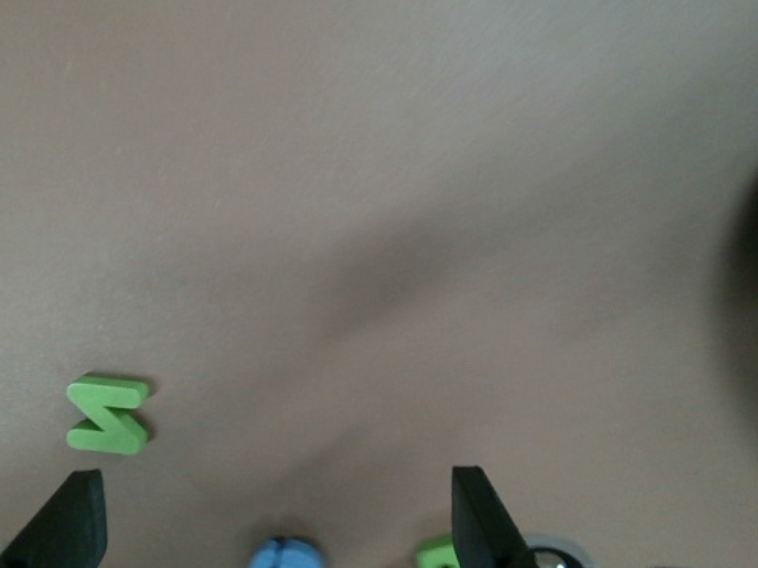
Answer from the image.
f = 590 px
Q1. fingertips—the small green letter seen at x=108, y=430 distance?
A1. 11.4 centimeters.

